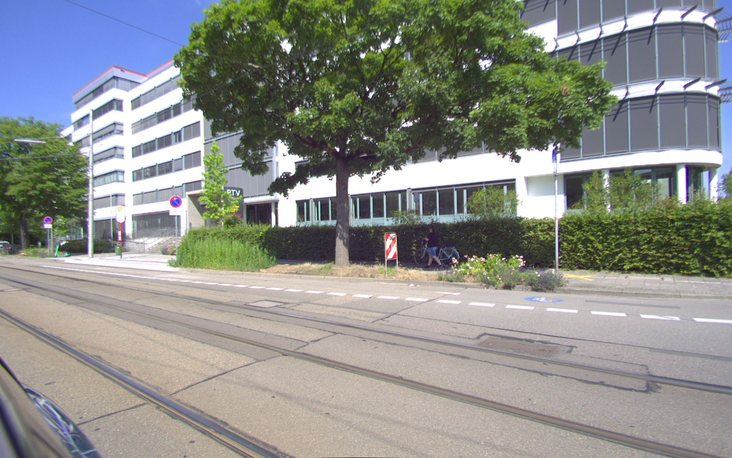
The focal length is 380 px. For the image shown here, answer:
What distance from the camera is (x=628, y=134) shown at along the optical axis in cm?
1763

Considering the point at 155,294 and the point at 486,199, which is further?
the point at 486,199

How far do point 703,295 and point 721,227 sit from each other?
343 cm

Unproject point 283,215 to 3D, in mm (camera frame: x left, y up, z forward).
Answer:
(6605, 1016, 32447)

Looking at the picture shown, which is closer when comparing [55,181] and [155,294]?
[155,294]

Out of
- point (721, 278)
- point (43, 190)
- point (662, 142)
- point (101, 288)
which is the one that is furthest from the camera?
point (43, 190)

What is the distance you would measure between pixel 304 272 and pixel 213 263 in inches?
210

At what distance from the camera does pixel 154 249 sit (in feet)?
111

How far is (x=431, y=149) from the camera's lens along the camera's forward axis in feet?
39.9

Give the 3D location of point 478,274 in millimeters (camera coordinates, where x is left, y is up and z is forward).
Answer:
(-3297, -1275, 10640)

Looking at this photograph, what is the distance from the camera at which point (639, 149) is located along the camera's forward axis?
57.1 ft

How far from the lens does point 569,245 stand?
1198cm

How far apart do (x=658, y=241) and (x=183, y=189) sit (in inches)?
1697

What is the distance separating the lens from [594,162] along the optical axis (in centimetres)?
1846

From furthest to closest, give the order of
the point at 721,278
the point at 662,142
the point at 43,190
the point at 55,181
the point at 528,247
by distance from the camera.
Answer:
the point at 55,181 → the point at 43,190 → the point at 662,142 → the point at 528,247 → the point at 721,278

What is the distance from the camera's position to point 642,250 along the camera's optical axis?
10.8 m

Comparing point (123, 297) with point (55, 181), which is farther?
point (55, 181)

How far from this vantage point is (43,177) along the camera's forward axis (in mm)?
32524

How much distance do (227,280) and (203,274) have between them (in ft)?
13.5

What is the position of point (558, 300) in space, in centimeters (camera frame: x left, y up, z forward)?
(-397, -141, 762)

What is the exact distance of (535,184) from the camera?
20.8 metres

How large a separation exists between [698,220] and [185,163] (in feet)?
143

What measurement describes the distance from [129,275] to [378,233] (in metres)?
10.3
